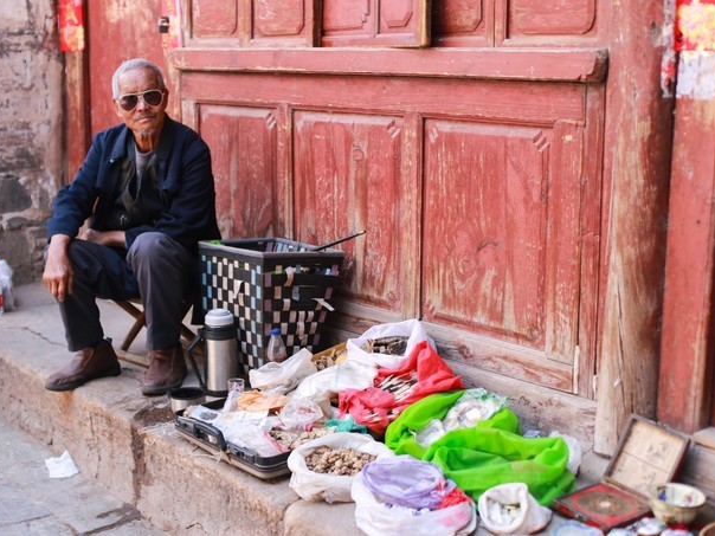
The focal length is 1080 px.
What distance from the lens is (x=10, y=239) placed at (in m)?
7.64

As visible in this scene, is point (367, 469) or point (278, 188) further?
point (278, 188)

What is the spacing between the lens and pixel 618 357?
12.6 ft

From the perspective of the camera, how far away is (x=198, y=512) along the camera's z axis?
4.47 metres

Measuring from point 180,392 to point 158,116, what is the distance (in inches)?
55.9

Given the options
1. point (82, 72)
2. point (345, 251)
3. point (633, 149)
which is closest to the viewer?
point (633, 149)

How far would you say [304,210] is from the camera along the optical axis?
555 cm

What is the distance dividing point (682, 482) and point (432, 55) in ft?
6.62

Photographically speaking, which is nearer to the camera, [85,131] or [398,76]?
[398,76]

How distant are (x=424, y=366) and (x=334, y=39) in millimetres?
1735

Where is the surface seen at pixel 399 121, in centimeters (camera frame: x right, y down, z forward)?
(19, -66, 489)

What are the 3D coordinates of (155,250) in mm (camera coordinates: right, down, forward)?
(-948, -83, 5086)

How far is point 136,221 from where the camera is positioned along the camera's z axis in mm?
5609

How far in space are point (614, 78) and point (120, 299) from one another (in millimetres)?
2779

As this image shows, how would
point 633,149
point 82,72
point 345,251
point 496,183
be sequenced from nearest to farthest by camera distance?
point 633,149 < point 496,183 < point 345,251 < point 82,72

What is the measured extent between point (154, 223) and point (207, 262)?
47 cm

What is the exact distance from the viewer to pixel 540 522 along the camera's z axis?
11.8 feet

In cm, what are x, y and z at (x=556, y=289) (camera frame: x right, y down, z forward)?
(78, 8, 426)

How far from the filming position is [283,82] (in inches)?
217

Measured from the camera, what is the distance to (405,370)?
459 cm

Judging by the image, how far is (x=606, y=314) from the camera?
12.6 feet

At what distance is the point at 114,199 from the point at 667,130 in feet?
10.1

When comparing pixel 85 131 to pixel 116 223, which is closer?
pixel 116 223
